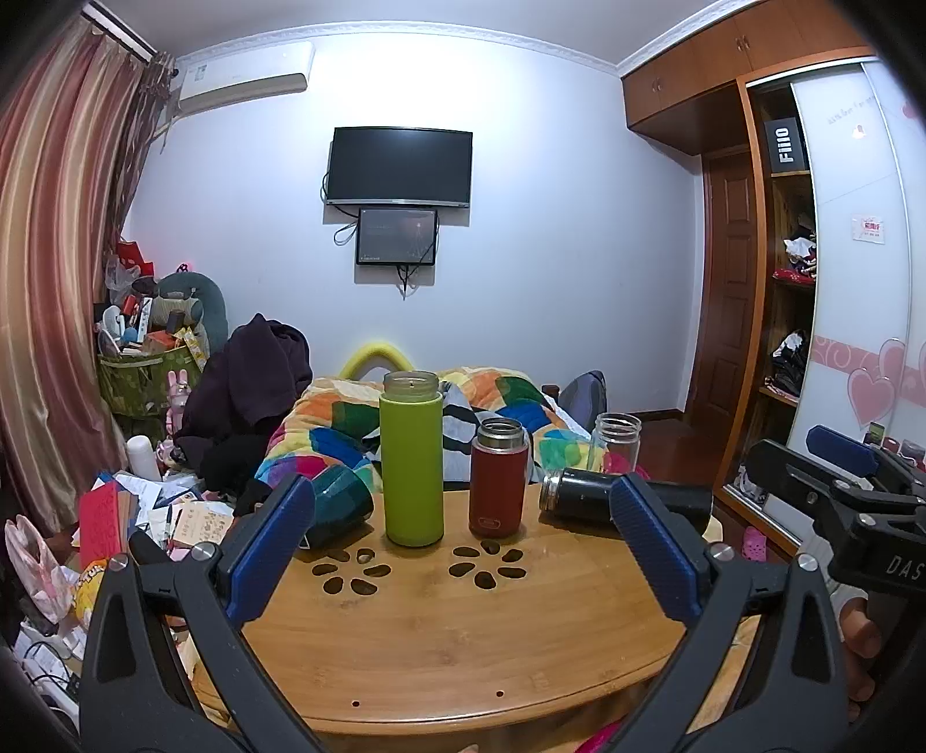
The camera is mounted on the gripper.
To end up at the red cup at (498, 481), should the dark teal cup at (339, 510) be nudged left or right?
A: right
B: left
A: right
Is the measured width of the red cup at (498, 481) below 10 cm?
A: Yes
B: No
A: Yes
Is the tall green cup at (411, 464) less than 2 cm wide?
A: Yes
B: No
B: No
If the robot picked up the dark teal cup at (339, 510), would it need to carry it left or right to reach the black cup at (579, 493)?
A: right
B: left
A: right
